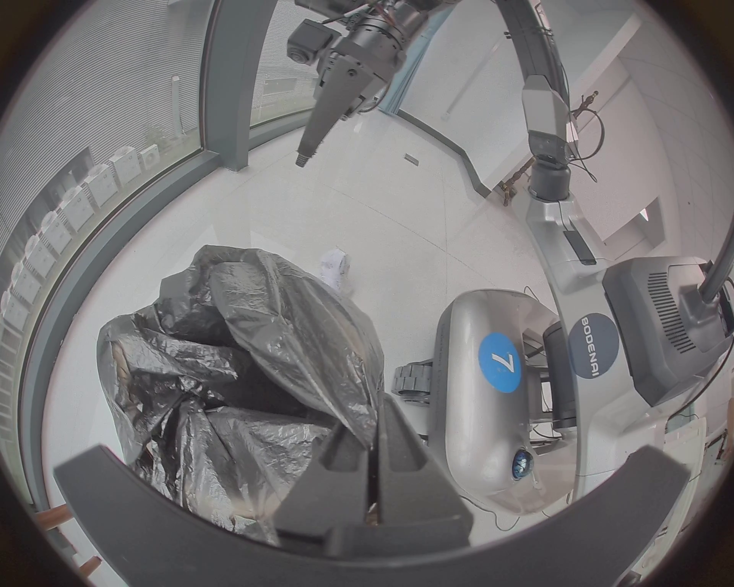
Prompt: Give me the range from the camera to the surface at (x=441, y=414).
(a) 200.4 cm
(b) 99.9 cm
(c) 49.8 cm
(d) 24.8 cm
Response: d

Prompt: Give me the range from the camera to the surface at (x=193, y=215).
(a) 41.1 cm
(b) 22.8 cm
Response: a

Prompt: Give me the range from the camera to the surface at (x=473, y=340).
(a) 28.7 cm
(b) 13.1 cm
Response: a

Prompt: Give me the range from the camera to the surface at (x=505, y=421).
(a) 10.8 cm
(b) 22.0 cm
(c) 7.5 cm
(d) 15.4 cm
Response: b

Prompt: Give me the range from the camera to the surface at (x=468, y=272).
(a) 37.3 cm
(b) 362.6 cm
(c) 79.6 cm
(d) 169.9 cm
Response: c

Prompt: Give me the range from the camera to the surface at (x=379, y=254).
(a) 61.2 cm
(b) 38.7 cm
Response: a

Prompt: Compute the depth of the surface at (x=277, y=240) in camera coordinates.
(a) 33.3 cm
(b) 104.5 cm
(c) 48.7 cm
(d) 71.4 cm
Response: c

